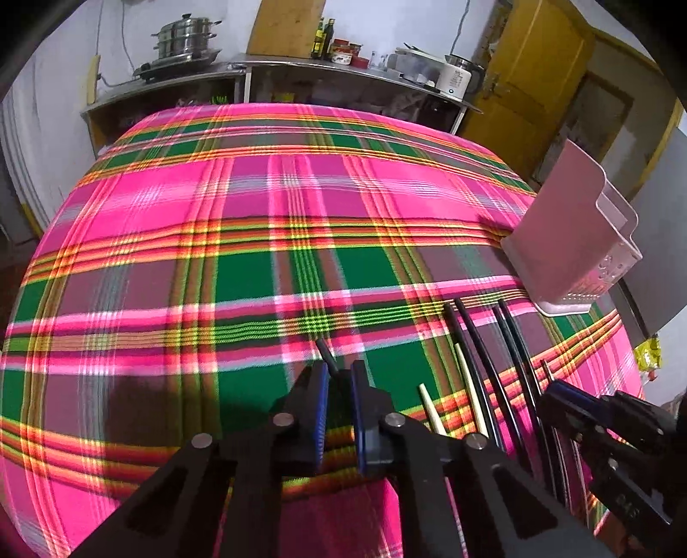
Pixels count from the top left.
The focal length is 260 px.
Operator: What's the depth to the spot at [147, 293]?
Robot: 129 mm
Operator: Give the depth of the spot at [224, 347] relative to the camera.
Robot: 126 mm
Operator: Where along the depth axis is the spot at [521, 123], counting from the camera?
Robot: 1098 mm
Operator: The spot at [368, 98] — depth?
Robot: 1151 mm
Operator: Find the distance between the spot at [533, 404] and the camera.
Robot: 143 mm
